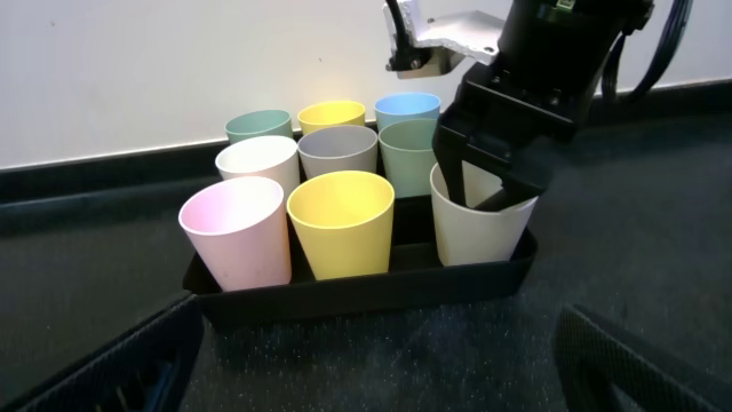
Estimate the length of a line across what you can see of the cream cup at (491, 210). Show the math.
Physical size ≈ 6.8 cm
Endpoints: (433, 215), (534, 207)
Apparent size = √((534 − 433)² + (215 − 207)²) = 101 px
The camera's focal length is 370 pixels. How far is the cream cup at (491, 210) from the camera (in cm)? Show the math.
Depth = focal length × physical size / apparent size = 370 × 6.8 / 101 = 24.9 cm
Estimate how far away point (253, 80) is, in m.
0.45
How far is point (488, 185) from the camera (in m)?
0.25
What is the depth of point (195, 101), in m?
0.45
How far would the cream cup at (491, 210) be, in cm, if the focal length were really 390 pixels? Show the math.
Depth = focal length × physical size / apparent size = 390 × 6.8 / 101 = 26.3 cm
